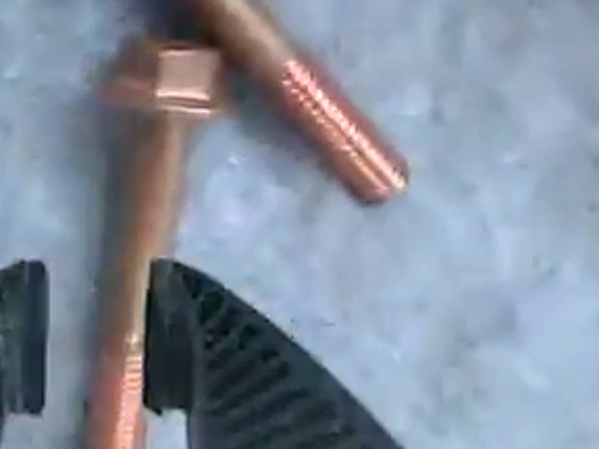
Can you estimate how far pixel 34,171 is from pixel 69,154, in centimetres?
0.6cm.
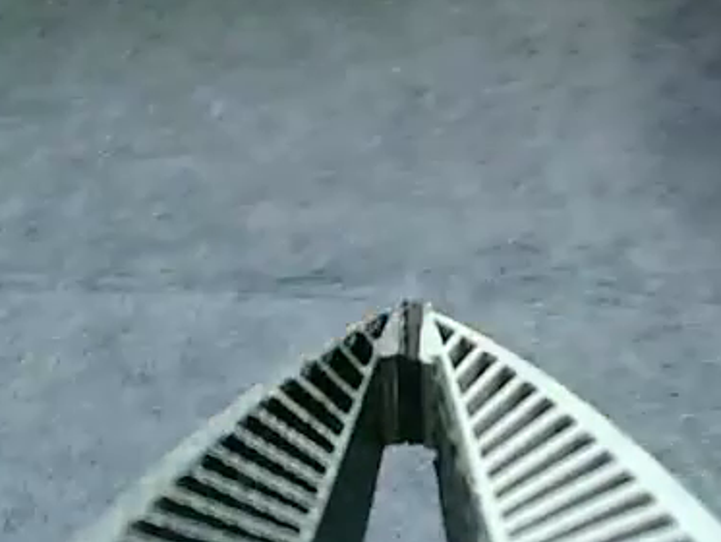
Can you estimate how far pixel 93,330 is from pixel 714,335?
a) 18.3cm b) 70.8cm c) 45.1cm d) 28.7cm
a
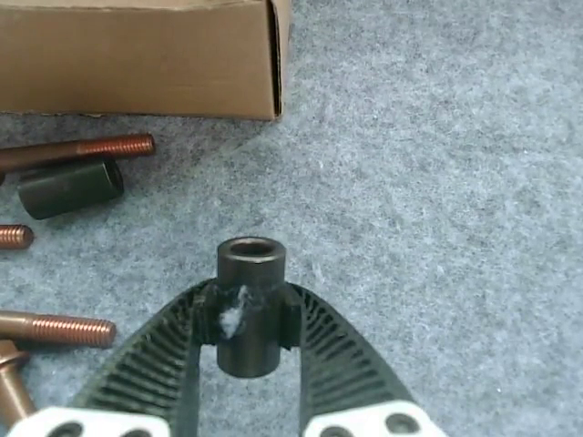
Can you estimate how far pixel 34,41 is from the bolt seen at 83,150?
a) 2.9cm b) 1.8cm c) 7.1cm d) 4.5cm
d
